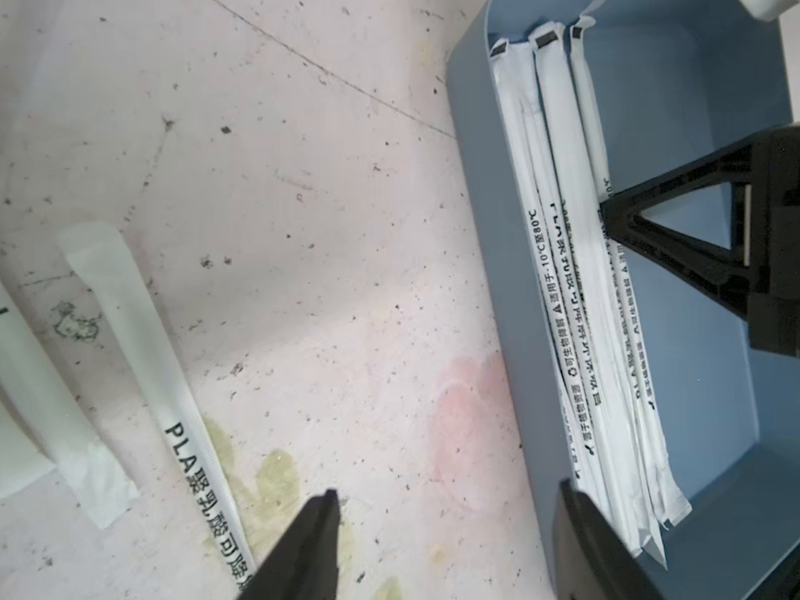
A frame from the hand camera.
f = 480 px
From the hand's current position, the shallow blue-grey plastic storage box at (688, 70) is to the right.
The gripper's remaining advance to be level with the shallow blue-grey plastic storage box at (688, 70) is 223 millimetres.
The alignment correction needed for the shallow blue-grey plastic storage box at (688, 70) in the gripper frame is 135 millimetres right and 52 millimetres up.
